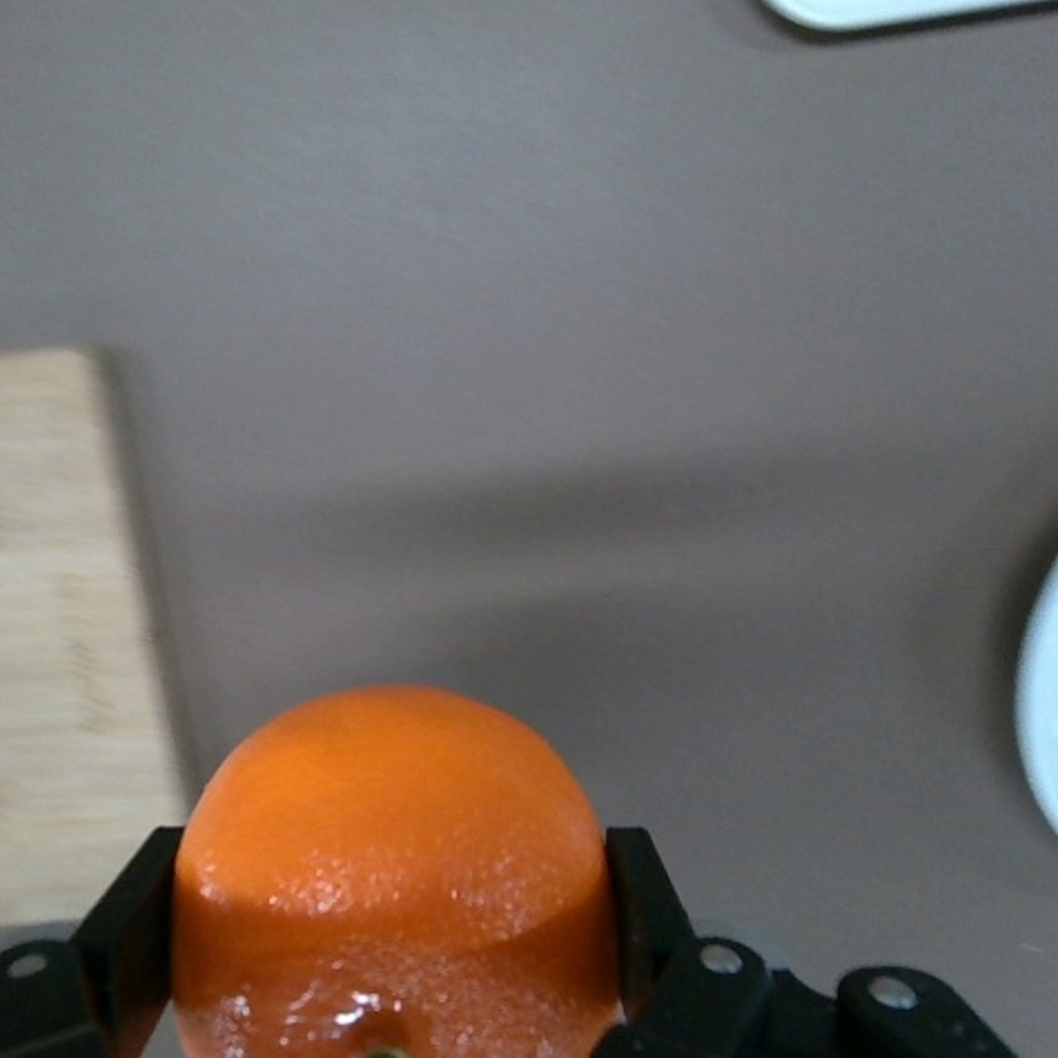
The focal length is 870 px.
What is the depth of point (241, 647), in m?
0.352
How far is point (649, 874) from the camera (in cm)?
13.4
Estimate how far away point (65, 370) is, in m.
0.316
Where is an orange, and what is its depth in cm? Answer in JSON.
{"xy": [395, 889], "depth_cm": 11.5}
